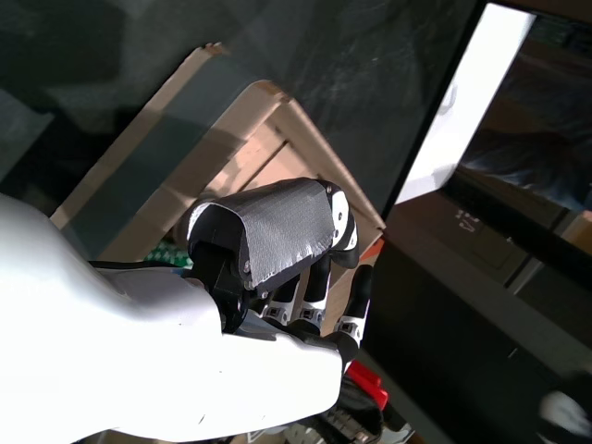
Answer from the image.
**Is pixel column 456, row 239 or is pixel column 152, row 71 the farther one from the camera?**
Pixel column 456, row 239.

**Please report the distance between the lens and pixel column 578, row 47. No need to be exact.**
20 in.

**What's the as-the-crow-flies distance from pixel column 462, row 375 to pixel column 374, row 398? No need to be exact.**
59 in.

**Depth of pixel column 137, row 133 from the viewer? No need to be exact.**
9 in.

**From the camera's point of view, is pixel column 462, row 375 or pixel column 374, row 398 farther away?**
Pixel column 462, row 375.

